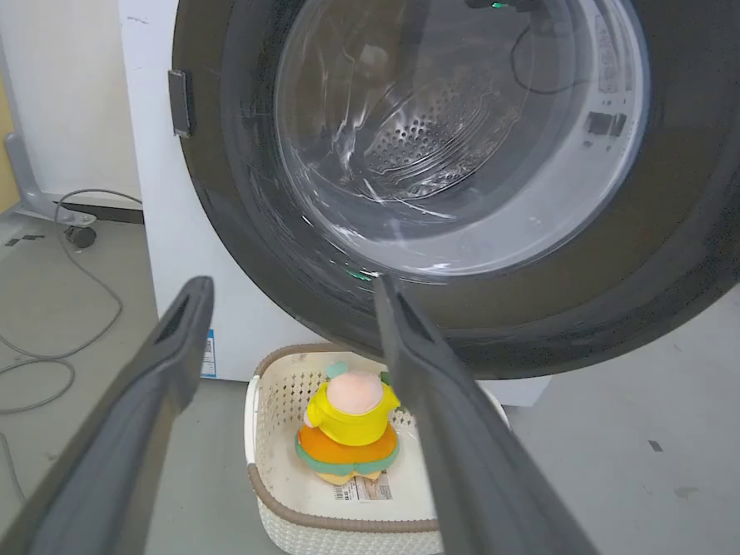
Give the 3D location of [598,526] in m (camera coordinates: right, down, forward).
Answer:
(0.315, 0.345, 0.615)

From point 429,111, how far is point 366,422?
0.393 m

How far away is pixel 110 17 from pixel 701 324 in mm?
1526

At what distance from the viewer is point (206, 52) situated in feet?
1.134

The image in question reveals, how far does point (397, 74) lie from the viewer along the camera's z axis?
45.3cm

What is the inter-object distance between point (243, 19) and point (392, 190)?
0.261 meters

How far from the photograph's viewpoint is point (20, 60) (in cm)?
77.1

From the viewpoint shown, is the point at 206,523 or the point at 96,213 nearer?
the point at 206,523

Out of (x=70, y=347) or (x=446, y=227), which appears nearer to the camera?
(x=446, y=227)

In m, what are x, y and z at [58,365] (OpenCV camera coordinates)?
(-0.542, 0.158, 0.635)

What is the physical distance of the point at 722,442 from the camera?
0.794 m

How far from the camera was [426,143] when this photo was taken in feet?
1.647

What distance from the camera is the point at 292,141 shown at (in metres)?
0.446

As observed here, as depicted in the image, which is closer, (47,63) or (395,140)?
(395,140)

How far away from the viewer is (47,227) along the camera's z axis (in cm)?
96.0

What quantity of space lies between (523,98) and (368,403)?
405 mm

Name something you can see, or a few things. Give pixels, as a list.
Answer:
- door (714, 225)

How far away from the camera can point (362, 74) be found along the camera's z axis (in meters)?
0.443
